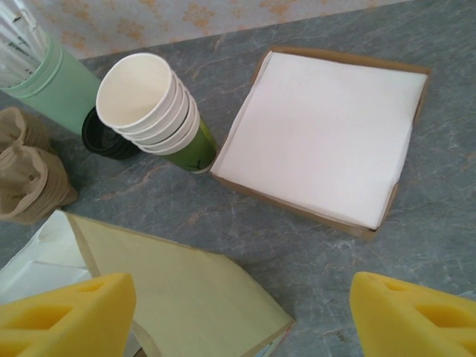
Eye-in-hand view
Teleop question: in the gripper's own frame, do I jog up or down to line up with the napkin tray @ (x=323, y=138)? down
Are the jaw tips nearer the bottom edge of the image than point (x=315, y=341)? no
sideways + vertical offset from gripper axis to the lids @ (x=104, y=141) left: 22.2 cm / down: 8.3 cm
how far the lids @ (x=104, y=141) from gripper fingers ~44.7 cm
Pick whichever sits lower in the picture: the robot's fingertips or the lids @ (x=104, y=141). the robot's fingertips
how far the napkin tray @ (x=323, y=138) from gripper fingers ~29.2 cm
